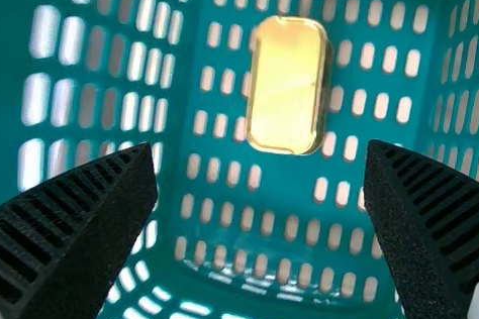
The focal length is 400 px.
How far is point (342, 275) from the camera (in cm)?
32.7
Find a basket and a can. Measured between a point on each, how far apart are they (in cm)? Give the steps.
Basket: pixel (294, 315), depth ≈ 31.5 cm
Can: pixel (286, 87), depth ≈ 27.7 cm
Gap in the image plane ≈ 17.7 cm
Depth gap = 31.5 - 27.7 = 3.8 cm
Straight-line distance = √(gap in the image plane² + depth gap²) = √(17.7² + 3.8²) = 18.1 cm
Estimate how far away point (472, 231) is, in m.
0.088
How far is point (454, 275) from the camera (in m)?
0.078
